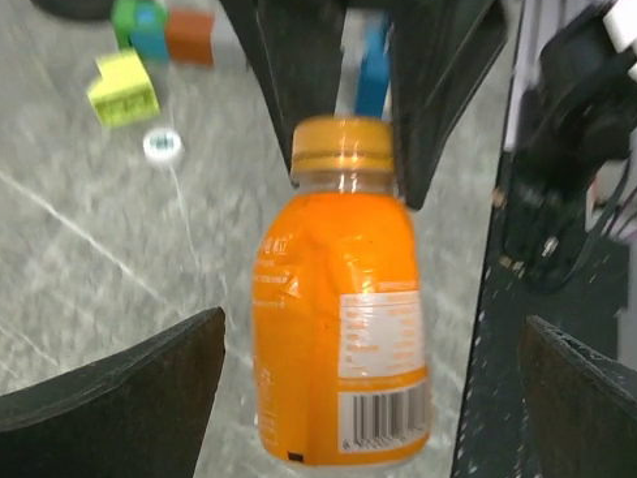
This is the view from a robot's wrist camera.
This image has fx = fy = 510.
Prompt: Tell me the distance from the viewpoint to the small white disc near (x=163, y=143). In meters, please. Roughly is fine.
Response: The depth is 0.40 m.

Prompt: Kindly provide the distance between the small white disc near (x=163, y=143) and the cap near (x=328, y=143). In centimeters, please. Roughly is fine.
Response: Roughly 29 cm.

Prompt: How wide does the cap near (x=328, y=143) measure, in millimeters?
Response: I'd put it at 17 mm.

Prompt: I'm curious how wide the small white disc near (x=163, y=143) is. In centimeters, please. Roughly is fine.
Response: 3 cm or so.

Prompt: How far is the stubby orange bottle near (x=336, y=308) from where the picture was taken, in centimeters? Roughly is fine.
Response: Somewhere near 16 cm.

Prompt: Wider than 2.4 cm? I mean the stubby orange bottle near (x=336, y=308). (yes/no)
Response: Yes

